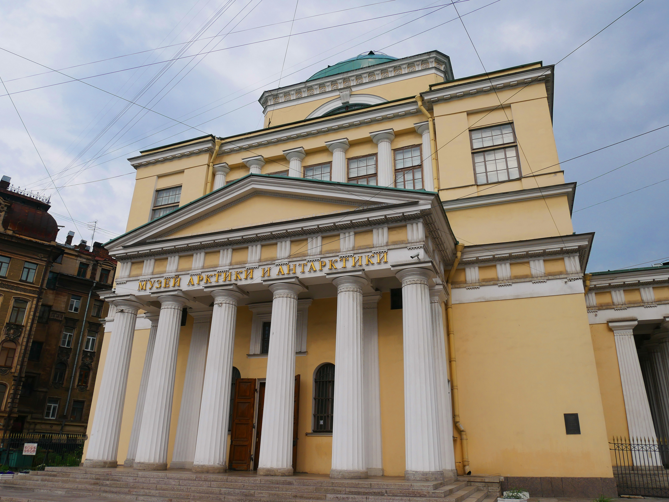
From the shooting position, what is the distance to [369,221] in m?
13.8

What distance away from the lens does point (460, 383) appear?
1543cm

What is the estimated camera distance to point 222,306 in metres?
14.9

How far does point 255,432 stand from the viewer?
16.1 metres

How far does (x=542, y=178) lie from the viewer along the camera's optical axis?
16.9 meters

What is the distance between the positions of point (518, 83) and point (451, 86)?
2381 mm

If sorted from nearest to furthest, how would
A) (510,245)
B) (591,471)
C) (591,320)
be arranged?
(591,471) < (510,245) < (591,320)

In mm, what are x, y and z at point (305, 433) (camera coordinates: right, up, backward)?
(-925, -5766, -15713)

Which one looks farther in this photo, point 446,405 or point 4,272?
point 4,272

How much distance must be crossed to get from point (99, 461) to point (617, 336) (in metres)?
18.2

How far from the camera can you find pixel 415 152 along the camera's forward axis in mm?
19307

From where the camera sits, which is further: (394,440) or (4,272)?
(4,272)

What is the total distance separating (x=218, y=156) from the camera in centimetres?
2240

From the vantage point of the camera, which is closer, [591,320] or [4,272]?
[591,320]

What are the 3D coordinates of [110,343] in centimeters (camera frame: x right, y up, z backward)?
(-737, -303, -1632)

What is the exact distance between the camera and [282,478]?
1192cm

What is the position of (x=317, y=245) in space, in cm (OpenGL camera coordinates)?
(-50, 15, -1433)

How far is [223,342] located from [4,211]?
101ft

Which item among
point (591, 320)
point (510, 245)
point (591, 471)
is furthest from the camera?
point (591, 320)

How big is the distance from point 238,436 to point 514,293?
997 centimetres

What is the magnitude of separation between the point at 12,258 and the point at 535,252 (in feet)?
118

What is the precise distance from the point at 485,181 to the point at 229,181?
11.2m

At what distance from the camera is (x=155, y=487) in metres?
12.1
